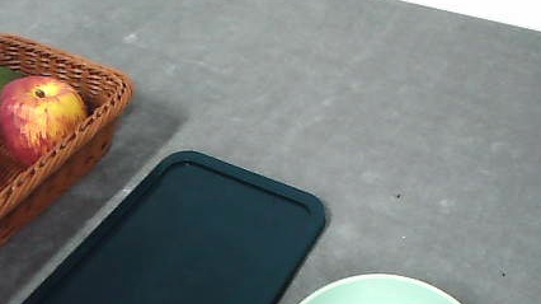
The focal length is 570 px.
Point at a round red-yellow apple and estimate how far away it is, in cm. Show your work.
Pixel: (41, 110)
Edge pixels: (2, 137), (68, 84)
Apparent span = sqrt((68 - 2)^2 + (137 - 84)^2) = 85 px
True span: about 6.8 cm
Distance from the camera = focal length * true span / apparent span = 570 * 6.8 / 85 = 45.6 cm
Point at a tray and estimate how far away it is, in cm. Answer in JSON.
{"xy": [207, 241], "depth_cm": 45.6}
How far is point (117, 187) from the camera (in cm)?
50.2
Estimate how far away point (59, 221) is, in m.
0.478
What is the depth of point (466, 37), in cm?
63.9
